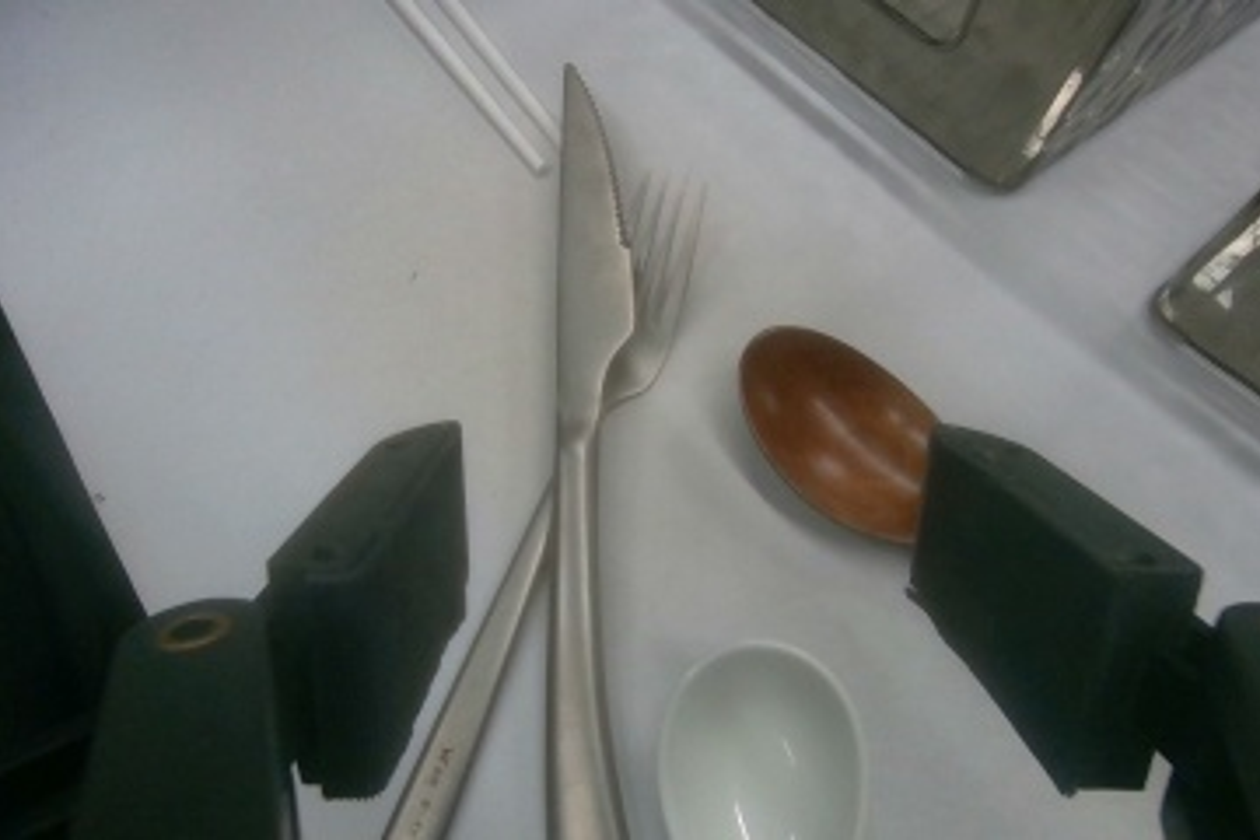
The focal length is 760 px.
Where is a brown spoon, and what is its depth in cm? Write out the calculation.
Pixel: (834, 428)
Opposite edges: (798, 490), (880, 368)
Size in the image = √((880 − 798)² + (490 − 368)²) = 147 px
Actual size ≈ 3.8 cm
Distance = focal length × actual size / size in the image = 760 × 3.8 / 147 = 19.6 cm
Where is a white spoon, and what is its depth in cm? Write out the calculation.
Pixel: (757, 743)
Opposite edges: (659, 742), (862, 742)
Size in the image = 862 − 659 = 203 px
Actual size ≈ 4.1 cm
Distance = focal length × actual size / size in the image = 760 × 4.1 / 203 = 15.3 cm
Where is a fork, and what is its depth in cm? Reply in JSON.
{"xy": [652, 295], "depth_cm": 21.5}
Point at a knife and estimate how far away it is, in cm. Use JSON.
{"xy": [582, 351], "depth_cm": 19.7}
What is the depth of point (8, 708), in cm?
19.8
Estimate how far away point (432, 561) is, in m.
0.09
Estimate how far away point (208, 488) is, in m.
0.20
